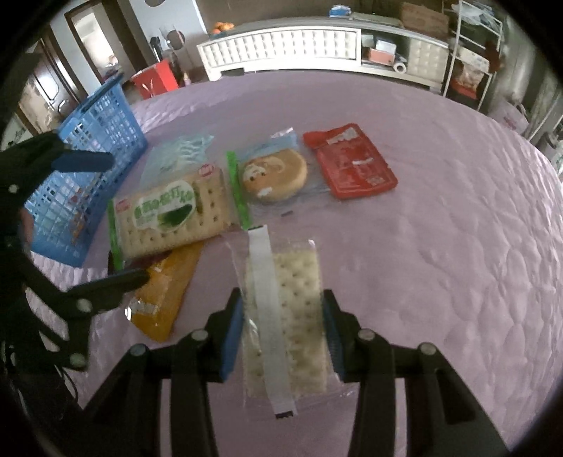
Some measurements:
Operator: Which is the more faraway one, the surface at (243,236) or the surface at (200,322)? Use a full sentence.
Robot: In terms of distance to the camera, between the surface at (243,236) and the surface at (200,322) the larger belongs to the surface at (243,236).
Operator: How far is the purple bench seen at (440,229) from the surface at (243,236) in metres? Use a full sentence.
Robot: Measured point to point, the purple bench seen at (440,229) and the surface at (243,236) are 0.162 m apart.
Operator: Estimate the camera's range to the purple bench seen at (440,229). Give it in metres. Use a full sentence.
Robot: The purple bench seen at (440,229) has a depth from the camera of 0.142 m.
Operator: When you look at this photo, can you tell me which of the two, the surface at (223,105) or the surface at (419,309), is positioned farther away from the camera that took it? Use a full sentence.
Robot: Ranking the surface at (223,105) and the surface at (419,309) by depth, the farther comes out as the surface at (223,105).
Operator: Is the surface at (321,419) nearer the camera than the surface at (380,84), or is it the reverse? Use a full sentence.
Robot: Of the surface at (321,419) and the surface at (380,84), the camera is closer to the surface at (321,419).
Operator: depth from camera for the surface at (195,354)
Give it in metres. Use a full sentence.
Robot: In this image, the depth of the surface at (195,354) is roughly 0.063 m.
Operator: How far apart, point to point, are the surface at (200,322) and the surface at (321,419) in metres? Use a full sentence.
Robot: The distance from the surface at (200,322) to the surface at (321,419) is 0.111 m.
